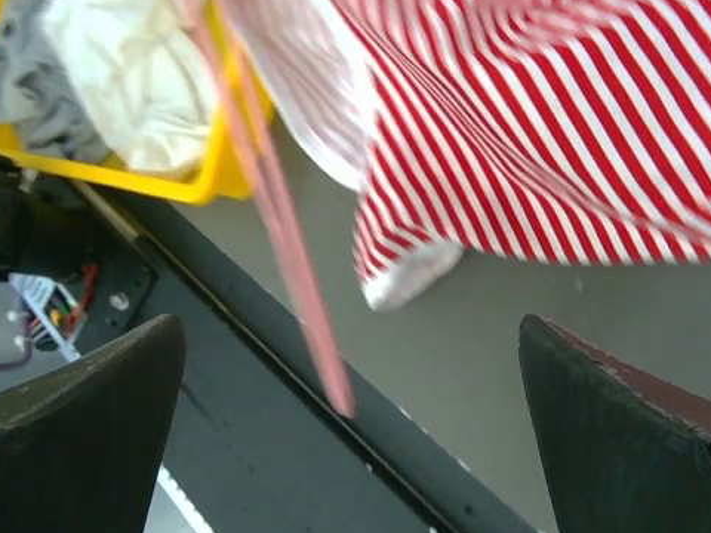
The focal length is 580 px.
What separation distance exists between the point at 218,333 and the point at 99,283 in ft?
0.444

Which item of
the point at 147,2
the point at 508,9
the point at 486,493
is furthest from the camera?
the point at 147,2

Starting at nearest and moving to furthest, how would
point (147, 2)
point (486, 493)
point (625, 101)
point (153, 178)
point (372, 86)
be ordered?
point (625, 101) → point (372, 86) → point (486, 493) → point (153, 178) → point (147, 2)

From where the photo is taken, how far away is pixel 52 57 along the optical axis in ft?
1.708

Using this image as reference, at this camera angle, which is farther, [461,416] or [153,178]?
[153,178]

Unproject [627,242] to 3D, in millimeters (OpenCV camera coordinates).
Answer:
(122, -11, 257)

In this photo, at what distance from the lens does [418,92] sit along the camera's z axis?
0.911 feet

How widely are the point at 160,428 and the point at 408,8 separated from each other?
0.218 m

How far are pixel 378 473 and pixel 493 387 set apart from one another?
0.092 meters

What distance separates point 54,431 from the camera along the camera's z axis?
0.086 metres

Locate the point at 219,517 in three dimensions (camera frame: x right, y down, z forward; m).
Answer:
(-0.094, 0.174, 0.407)

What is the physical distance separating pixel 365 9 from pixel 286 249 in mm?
186

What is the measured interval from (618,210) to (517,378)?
12.0cm

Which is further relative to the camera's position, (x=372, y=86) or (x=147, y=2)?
(x=147, y=2)

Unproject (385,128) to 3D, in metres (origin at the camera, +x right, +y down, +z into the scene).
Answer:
(0.016, -0.072, 0.299)

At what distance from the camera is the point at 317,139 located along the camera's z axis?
0.349 m

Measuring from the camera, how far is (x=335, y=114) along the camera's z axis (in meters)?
0.346

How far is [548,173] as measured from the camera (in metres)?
0.259

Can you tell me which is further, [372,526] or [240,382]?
[240,382]

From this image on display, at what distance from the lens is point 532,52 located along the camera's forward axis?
24.8 centimetres

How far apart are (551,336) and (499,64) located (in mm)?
167

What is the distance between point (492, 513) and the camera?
0.335m

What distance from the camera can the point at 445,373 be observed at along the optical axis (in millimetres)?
348
